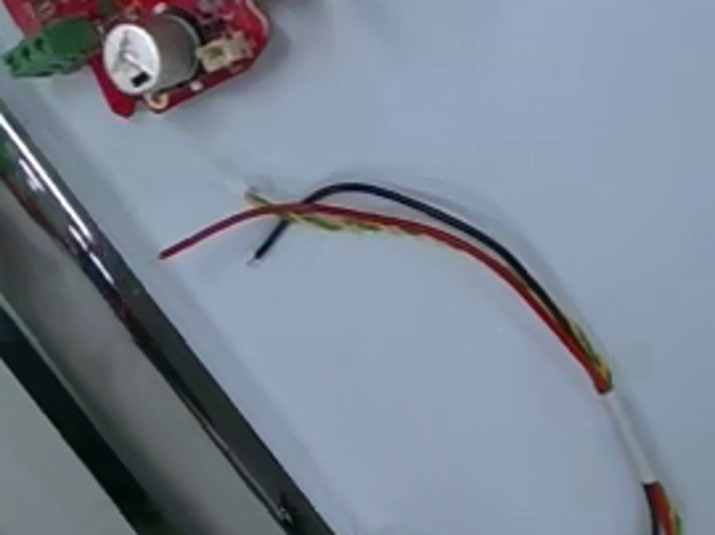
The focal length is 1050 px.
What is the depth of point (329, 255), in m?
0.248
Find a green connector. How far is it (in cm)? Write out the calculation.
Location: (64, 46)
Opposite edges: (13, 73), (96, 31)
Size in the image = √((96 − 13)² + (73 − 31)²) = 93 px
Physical size ≈ 2.1 cm
Depth = focal length × physical size ÷ size in the image = 1050 × 2.1 ÷ 93 = 23.7 cm
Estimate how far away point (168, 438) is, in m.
0.250
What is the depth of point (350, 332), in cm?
25.1
